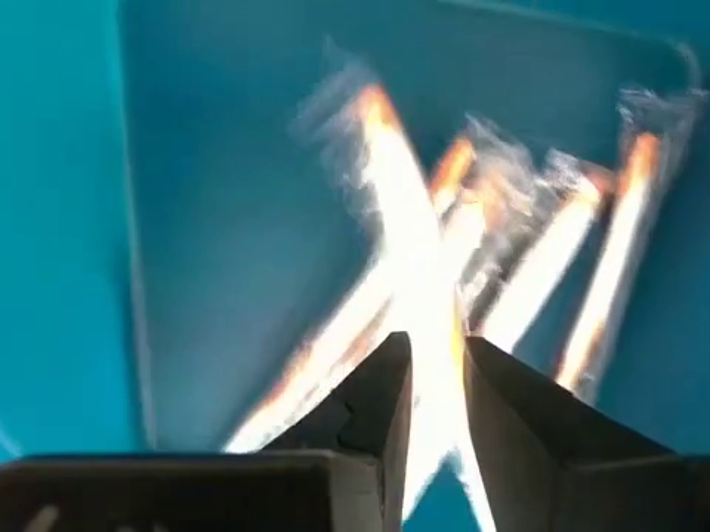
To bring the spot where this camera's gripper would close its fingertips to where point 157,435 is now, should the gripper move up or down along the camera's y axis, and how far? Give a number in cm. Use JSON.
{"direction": "down", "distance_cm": 4.0}

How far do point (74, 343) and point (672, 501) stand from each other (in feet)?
0.52

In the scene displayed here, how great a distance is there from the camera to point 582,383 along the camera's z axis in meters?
0.17

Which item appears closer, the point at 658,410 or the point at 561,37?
the point at 561,37

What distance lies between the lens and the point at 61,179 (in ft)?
0.44

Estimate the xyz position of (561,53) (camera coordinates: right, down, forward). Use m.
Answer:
(0.060, -0.062, 0.134)

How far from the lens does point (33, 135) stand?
0.13m

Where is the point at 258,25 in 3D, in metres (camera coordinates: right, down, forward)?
(-0.025, -0.063, 0.128)

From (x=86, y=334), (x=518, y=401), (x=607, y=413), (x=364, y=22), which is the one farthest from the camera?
(x=607, y=413)

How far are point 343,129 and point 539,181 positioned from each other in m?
0.06

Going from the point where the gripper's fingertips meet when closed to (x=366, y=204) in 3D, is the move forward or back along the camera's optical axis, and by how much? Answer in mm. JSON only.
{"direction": "forward", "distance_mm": 38}

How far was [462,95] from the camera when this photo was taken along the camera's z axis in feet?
0.45

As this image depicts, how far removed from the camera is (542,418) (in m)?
0.07

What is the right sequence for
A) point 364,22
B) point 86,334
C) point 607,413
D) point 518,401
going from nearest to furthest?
point 518,401, point 364,22, point 86,334, point 607,413

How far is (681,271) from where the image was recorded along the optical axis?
5.95 inches

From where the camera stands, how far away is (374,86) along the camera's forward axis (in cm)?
13.5

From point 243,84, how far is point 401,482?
108mm

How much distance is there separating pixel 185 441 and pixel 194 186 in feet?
0.31

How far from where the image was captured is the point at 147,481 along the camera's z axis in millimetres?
37

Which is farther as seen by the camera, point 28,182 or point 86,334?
point 86,334

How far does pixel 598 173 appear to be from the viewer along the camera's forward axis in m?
0.14

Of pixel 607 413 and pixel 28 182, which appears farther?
pixel 607 413

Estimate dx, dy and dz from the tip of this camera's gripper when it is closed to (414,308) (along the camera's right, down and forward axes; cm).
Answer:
(0.0, -0.6, 4.7)

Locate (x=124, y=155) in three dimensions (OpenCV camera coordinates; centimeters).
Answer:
(-6.3, -3.0, 13.6)

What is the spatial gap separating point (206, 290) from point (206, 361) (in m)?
0.03

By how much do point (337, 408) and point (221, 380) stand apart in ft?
0.35

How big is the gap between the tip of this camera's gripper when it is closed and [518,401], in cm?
3.7
